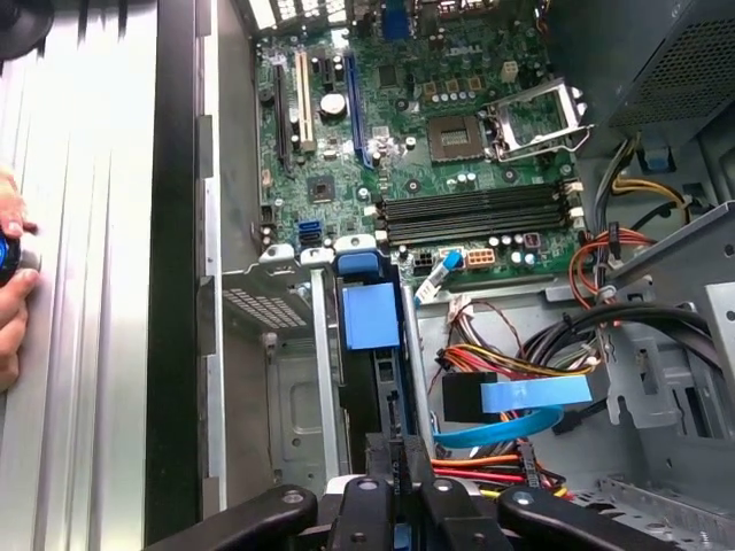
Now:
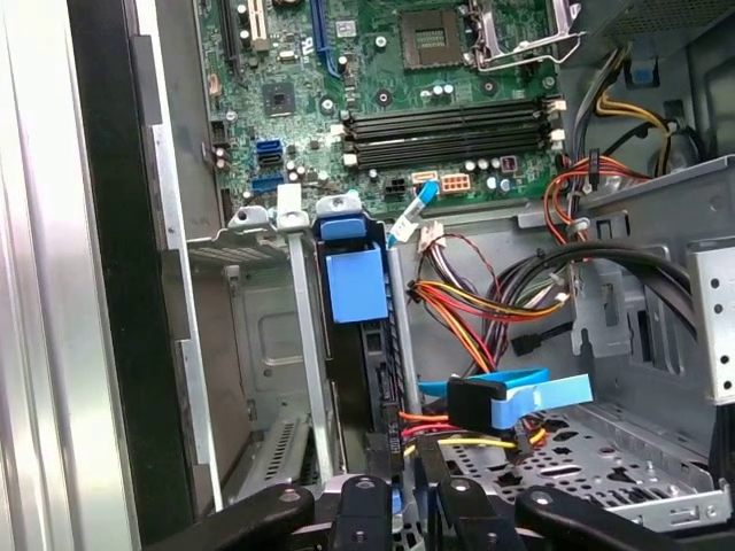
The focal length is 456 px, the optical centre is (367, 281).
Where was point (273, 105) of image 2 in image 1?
[316, 193]
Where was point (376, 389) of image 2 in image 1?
[387, 419]
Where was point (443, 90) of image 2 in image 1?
[467, 177]
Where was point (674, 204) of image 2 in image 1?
[691, 259]
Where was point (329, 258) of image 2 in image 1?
[345, 290]
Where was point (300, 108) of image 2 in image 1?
[339, 196]
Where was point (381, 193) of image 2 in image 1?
[411, 267]
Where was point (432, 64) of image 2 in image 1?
[456, 157]
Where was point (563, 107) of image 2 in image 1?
[580, 188]
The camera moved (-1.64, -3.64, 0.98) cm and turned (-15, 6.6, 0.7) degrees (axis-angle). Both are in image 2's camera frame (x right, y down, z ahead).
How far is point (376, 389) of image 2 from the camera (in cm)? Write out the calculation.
Same point in image 1: (387, 419)
Lens distortion: small
Without the rotation = (387, 419) rotated by (15, -6.6, -0.7) degrees = (335, 296)
Shift in y = 296 - 389 = -93 px
Pixels from centre = 296 - 281 = 15 px
Depth = (focal length × move down - pixels from centre × move ahead) / shift = (456 × (-3.64) - 15 × 0.98) / (-93) = (-1659.84 - 14.7) / (-93) = -1674.54 / (-93) = 18.0 cm
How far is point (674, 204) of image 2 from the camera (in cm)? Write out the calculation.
Same point in image 1: (691, 259)
Lens distortion: small
Without the rotation = (691, 259) rotated by (15, -6.6, -0.7) degrees = (629, 137)
Shift in y = 137 - 204 = -67 px
Pixels from centre = 137 - 281 = -144 px
Depth = (focal length × move down - pixels from centre × move ahead) / shift = (456 × (-3.64) - (-144) × 0.98) / (-67) = (-1659.84 - (-141.12)) / (-67) = -1518.72 / (-67) = 22.7 cm
